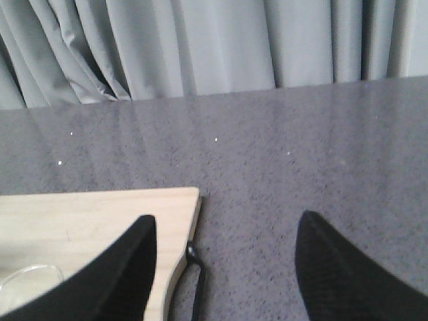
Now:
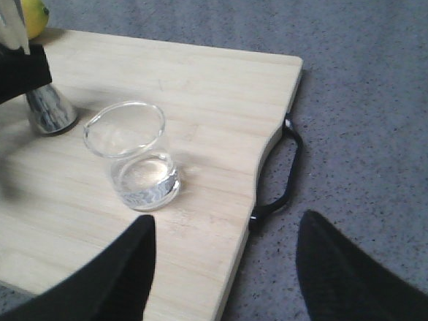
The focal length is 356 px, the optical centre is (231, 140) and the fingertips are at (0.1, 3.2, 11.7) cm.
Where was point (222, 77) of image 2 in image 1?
[128, 219]
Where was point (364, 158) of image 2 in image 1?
[259, 268]
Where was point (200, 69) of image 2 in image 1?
[107, 214]
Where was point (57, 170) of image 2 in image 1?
out of view
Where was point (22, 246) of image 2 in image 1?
out of view
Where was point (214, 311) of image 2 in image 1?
out of view
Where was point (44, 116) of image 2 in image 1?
out of view
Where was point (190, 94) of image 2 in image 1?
[98, 240]
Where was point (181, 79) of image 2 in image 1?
[89, 227]
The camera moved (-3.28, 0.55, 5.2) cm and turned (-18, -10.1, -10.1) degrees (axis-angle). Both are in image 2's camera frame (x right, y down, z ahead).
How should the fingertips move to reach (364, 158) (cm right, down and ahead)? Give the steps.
In image 1: (259, 268)
Lens distortion: small
Without the rotation = (259, 268) rotated by (18, 10.1, 10.1) degrees = (307, 161)
Disparity in x = 307 - 364 = -57 px
Pixels from centre = 307 - 231 = 76 px
Depth = (focal length * move right - pixels from centre * move ahead) / disparity = (356 * (-3.28) - 76 * 5.2) / (-57) = (-1167.68 - 395.2) / (-57) = -1562.88 / (-57) = 27.4 cm
Right of the camera = (x - centre x) * depth / focal length = (364 - 231) * 27.4 / 356 = 10.2 cm
Down from the camera = (y - centre y) * depth / focal length = (158 - 140) * 27.4 / 356 = 1.4 cm
From the fingertips = (right, down, depth) - fingertips = (10.2, 1.4, 27.4) - (0.1, 3.2, 11.7) = (10.1, -1.8, 15.7) cm
Between the fingers? no
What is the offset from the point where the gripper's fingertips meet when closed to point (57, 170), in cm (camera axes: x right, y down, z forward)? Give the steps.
In image 1: out of view, so can't triangulate
Estimated depth ~ 27.9 cm
Right of the camera = (x - centre x) * depth / focal length = (57 - 231) * 27.9 / 356 = -13.6 cm
Down from the camera = (y - centre y) * depth / focal length = (170 - 140) * 27.9 / 356 = 2.4 cm
From the fingertips = (right, down, depth) - fingertips = (-13.6, 2.4, 27.9) - (0.1, 3.2, 11.7) = (-13.7, -0.8, 16.2) cm
Between the fingers? no
